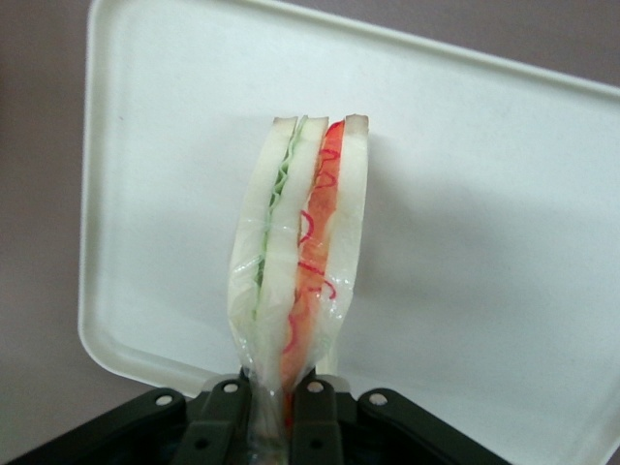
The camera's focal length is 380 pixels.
Input: From the camera, how far is the tray @ [484, 194] (inches)?
Output: 8.5 in
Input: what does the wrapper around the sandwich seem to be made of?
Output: clear plastic
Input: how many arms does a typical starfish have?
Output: five
Input: Camera-wise, the sandwich @ [298, 263] or pixel [64, 289], which is closer?
Output: The sandwich @ [298, 263]
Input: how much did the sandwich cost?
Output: can't tell from the photo
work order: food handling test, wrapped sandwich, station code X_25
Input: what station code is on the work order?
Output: the station code on the work order is X_25.
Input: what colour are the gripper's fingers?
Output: the gripper's fingers are black.
